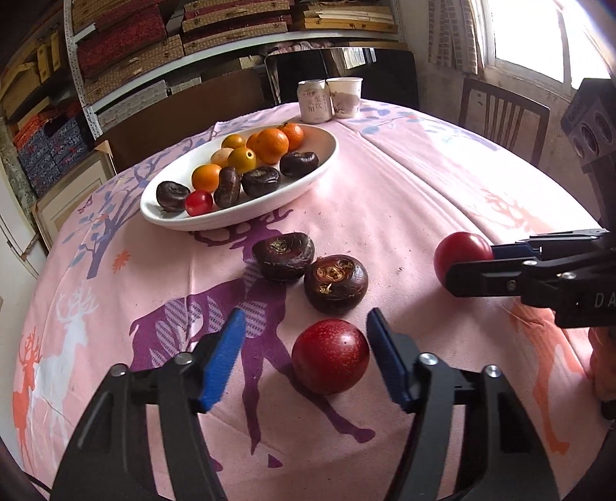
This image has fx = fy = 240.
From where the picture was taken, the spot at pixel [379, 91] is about 1248 millimeters away.
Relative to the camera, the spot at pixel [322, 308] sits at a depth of 142 millimeters.
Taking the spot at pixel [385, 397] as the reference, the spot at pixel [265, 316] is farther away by 49 millimeters.
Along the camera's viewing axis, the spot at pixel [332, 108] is 432 millimeters out.
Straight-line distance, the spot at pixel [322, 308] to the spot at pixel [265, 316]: 40 millimeters.
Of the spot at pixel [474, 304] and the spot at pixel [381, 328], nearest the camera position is the spot at pixel [381, 328].
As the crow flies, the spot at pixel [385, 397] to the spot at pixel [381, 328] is 45 millimeters.
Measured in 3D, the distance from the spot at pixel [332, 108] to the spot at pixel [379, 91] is 1205 millimeters.
